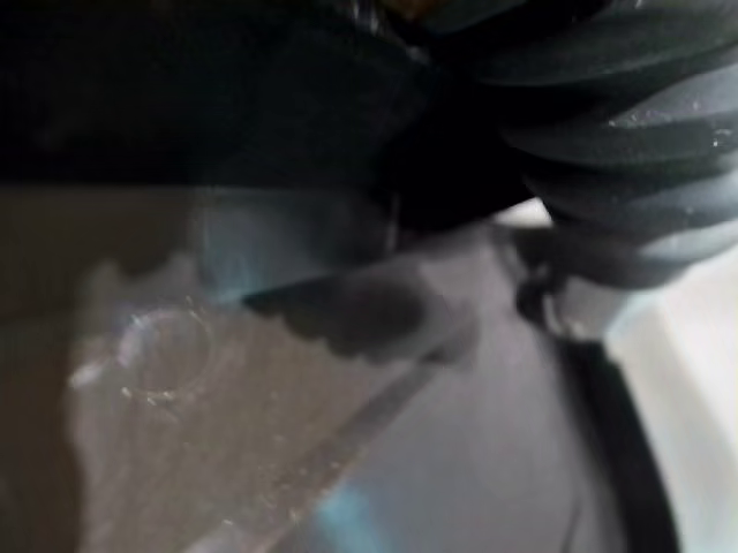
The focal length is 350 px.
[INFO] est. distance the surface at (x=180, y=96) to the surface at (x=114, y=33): 2.5 cm.
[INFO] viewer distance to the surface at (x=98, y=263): 13.9 cm.
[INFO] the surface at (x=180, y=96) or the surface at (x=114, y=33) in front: The surface at (x=114, y=33).
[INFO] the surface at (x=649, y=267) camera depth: 10.8 cm.
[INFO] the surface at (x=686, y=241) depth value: 9.9 cm.
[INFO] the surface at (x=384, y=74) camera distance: 12.6 cm.
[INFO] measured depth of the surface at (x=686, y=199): 9.0 cm.
